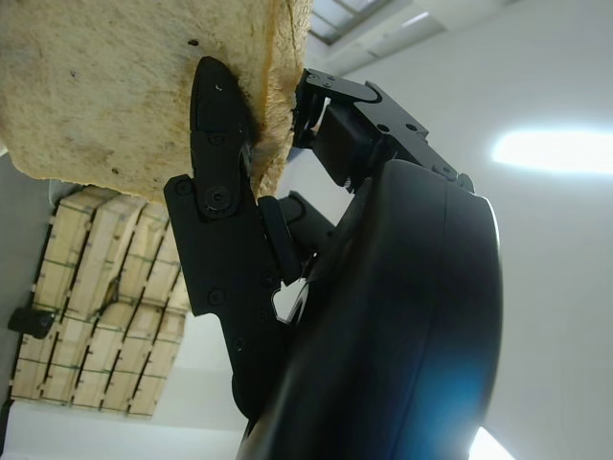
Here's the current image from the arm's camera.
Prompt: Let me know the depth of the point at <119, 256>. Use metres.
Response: 2.84

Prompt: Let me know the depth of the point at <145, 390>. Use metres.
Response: 3.14

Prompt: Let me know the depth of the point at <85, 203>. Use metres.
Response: 2.52

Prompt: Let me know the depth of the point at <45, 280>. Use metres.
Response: 2.52

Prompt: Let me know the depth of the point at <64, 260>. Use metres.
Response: 2.53

